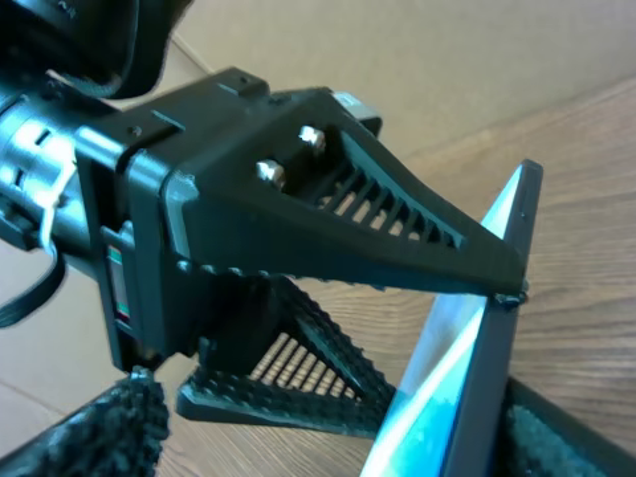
(1) What is the range offset of point (x=435, y=168) behind point (x=194, y=240)?
(A) 0.339 m
(B) 0.513 m
Solution: B
(2) how far away is point (x=369, y=195) from the camera in this shot
(A) 0.105 m
(B) 0.411 m
(C) 0.208 m
Solution: A
(3) Point (x=494, y=333) — depth?
(A) 0.045 m
(B) 0.088 m
(C) 0.023 m
Solution: B
